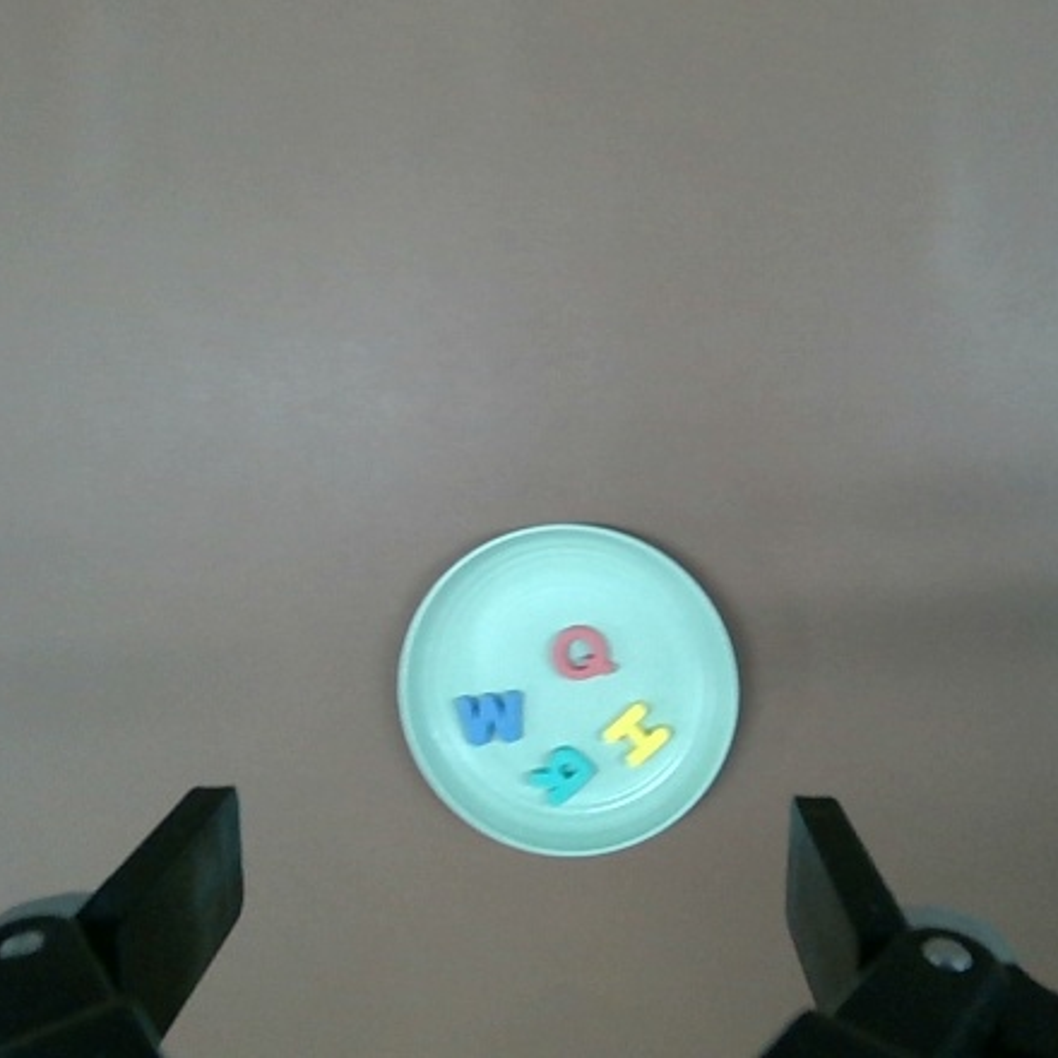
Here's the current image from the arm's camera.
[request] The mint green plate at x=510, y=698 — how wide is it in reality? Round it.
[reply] It measures about 0.20m.
